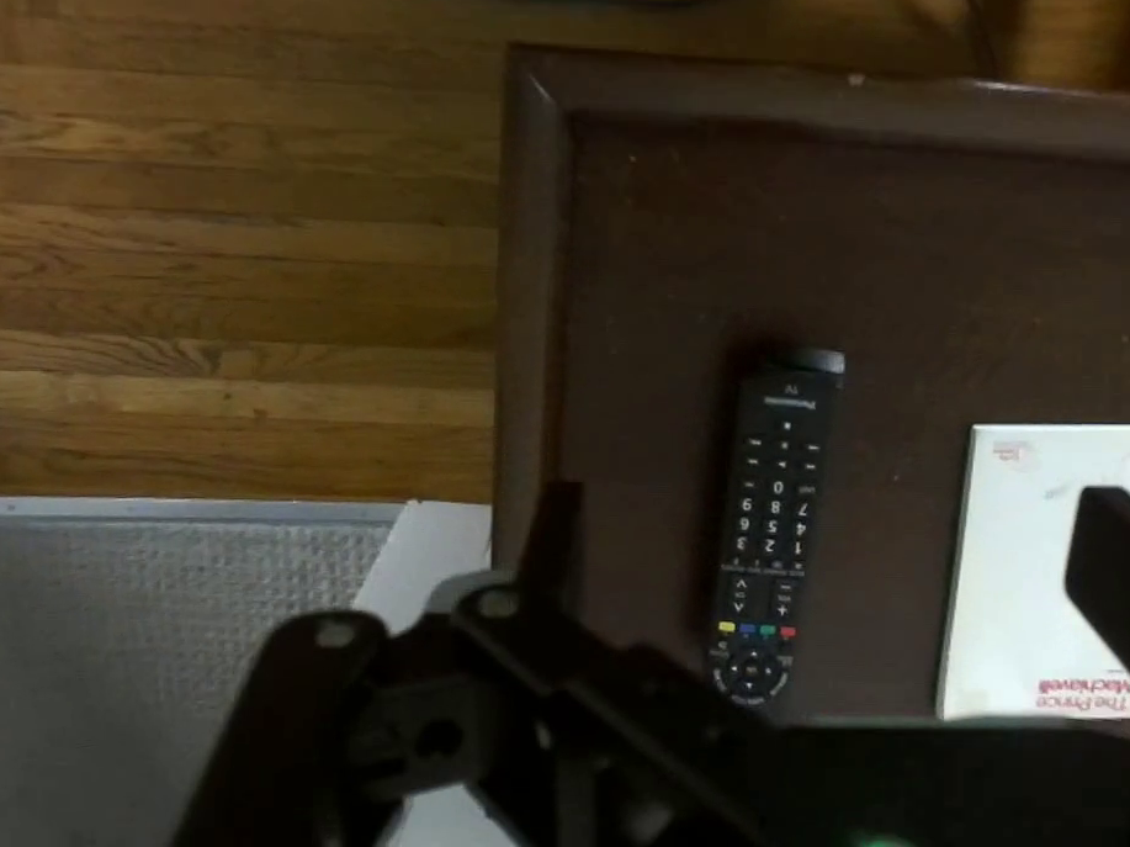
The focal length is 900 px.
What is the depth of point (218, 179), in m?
1.09
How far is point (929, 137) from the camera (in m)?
0.44
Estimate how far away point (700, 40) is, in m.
1.04
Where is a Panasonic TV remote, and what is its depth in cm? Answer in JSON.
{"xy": [773, 501], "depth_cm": 45.8}
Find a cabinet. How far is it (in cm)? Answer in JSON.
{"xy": [969, 268], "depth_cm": 46.5}
